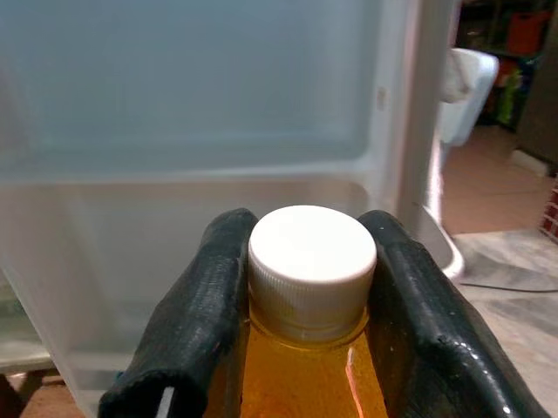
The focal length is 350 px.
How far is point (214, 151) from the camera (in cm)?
31.3
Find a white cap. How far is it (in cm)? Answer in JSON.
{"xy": [312, 254], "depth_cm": 7.3}
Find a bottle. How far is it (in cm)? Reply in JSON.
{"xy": [309, 369], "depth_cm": 7.6}
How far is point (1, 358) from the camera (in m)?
0.620
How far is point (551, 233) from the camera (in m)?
1.207
